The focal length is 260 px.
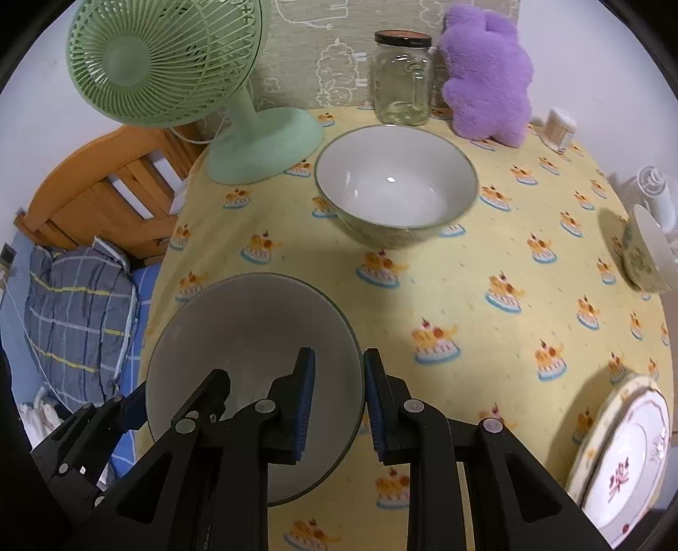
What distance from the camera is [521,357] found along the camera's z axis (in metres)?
0.173

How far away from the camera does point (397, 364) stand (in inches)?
7.33

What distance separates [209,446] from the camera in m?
0.064

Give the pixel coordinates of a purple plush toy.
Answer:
[487,72]

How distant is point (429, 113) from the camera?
294 millimetres

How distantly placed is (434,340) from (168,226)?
0.685 meters

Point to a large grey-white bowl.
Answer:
[246, 322]

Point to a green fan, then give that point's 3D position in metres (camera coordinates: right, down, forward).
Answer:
[263, 144], at (-0.095, -0.187, 0.287)

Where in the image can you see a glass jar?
(401, 81)

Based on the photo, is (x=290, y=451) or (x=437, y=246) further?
(x=437, y=246)

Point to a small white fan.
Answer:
(657, 191)

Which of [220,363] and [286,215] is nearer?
[220,363]

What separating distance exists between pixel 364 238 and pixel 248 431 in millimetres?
198

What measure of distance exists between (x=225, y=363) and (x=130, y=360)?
2.085 ft

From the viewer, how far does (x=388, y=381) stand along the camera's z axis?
0.304ft

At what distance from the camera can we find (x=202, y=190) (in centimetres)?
29.3

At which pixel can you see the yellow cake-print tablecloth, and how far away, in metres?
[466, 305], 0.198 metres

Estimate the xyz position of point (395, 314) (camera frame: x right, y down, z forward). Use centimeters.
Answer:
(4.5, 1.9, 20.2)

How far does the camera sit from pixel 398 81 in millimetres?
237

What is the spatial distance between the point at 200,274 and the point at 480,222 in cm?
28.7

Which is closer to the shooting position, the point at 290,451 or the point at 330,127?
the point at 290,451

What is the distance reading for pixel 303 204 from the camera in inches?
10.21

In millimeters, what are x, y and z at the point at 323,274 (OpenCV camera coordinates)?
(-12, -14, 223)
